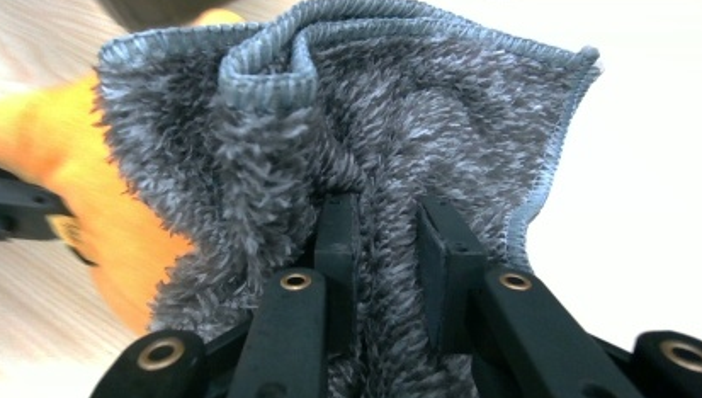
the orange plush toy at pixel (97, 225) camera range:
0.128 m
point-to-point distance the grey fuzzy cloth at pixel (367, 114)–the orange plush toy at pixel (97, 225):
0.101 m
distance between pixel (179, 176) and pixel (662, 315):
0.226 m
3D dist pixel (267, 155) to pixel (113, 329):
0.158 m
more remote of the grey fuzzy cloth at pixel (367, 114) and pixel (267, 155):
the grey fuzzy cloth at pixel (367, 114)
range pixel (488, 279) to pixel (413, 193):
0.044 m
sensor-to-pixel (662, 315) distance:
0.181 m
